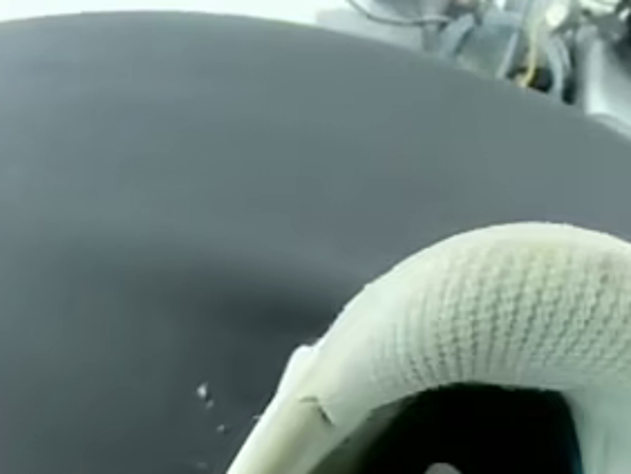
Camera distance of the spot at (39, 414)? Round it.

The depth is 14 centimeters.

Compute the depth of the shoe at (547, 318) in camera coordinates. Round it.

Its depth is about 5 centimeters.

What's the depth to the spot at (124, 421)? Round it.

About 14 centimeters from the camera.

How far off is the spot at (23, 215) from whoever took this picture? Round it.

Around 18 centimeters.

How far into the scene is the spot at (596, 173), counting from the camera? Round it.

Looks like 18 centimeters.

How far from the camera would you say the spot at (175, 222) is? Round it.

Its depth is about 17 centimeters.

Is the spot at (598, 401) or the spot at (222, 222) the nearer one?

It's the spot at (598, 401).

